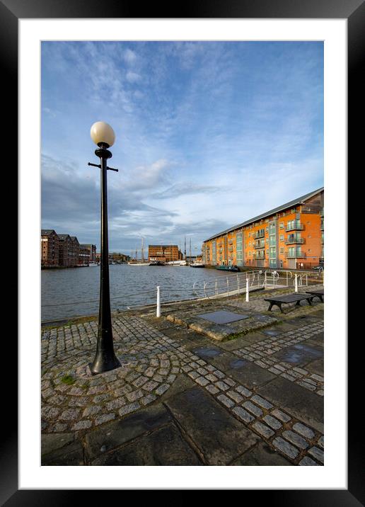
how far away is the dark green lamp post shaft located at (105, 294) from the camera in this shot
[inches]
128.4
